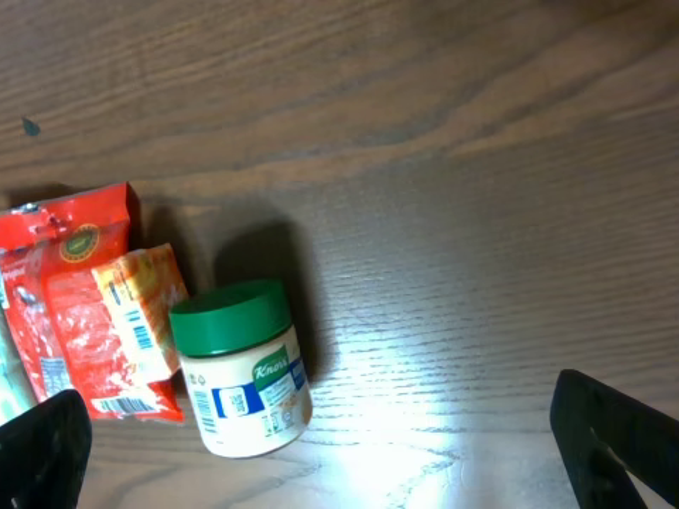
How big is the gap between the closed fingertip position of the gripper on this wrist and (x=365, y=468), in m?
0.231

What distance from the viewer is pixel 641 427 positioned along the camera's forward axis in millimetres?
73

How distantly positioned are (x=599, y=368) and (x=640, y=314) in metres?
0.035

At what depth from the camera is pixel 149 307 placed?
251mm

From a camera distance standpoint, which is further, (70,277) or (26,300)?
(26,300)

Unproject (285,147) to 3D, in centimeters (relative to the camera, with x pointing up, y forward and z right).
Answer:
(6.2, 26.6, -3.2)

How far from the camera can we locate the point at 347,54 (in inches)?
9.78

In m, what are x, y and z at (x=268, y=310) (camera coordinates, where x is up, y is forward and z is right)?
(-0.029, 0.239, -0.038)

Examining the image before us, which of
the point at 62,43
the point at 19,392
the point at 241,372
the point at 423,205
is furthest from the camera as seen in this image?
the point at 19,392

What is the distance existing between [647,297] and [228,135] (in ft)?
0.801

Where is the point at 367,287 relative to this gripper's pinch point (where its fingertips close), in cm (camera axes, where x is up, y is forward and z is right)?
(1.5, 17.9, 2.2)

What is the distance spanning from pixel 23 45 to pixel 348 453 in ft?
1.127

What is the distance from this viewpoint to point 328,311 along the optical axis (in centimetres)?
28.2

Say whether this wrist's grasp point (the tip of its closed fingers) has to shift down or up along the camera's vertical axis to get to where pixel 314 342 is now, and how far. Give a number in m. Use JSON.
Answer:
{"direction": "down", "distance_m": 0.021}

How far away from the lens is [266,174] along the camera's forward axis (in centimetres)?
27.2

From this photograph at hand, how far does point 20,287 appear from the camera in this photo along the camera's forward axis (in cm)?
29.2

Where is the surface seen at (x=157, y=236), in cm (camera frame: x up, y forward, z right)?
(1.2, 29.5, -12.0)

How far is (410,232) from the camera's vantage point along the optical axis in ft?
0.858

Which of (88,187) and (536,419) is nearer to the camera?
(536,419)

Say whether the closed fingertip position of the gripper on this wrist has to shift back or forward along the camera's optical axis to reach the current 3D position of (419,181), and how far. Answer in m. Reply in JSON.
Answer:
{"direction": "forward", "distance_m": 0.160}

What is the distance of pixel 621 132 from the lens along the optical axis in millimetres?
231

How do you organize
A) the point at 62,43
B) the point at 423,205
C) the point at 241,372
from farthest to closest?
the point at 62,43, the point at 423,205, the point at 241,372

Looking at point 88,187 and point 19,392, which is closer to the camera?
point 88,187

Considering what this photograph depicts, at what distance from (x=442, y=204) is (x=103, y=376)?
0.232 meters

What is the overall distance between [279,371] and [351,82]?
16.0 cm

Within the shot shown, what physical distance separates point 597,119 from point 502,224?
6.6cm

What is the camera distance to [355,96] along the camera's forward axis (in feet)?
0.828
